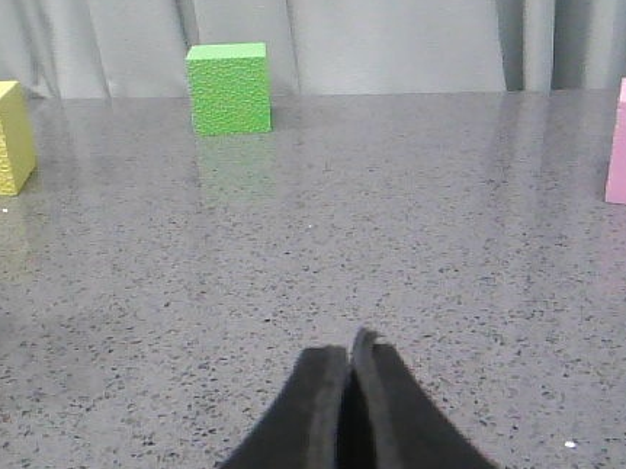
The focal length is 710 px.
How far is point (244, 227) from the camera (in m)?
0.394
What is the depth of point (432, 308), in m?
0.308
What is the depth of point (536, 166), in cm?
47.6
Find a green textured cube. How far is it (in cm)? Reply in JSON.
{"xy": [227, 74], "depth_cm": 54.7}
